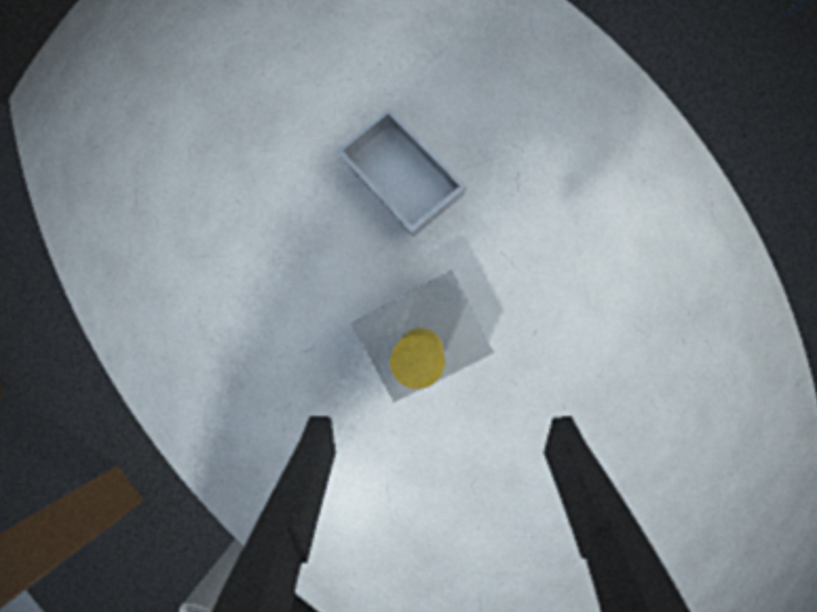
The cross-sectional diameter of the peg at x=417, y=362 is 0.027 m.
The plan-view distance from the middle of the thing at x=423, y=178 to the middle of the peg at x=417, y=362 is 0.114 m.
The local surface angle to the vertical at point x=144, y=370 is 90 deg.
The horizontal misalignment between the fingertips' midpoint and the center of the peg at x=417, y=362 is 0.014 m.
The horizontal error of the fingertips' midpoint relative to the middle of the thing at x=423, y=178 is 0.123 m.
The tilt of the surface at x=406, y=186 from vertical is 90 deg.
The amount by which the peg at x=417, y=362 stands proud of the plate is 0.035 m.
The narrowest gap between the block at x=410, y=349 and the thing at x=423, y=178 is 0.032 m.
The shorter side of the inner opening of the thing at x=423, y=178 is 0.039 m.
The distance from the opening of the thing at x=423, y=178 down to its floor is 0.017 m.
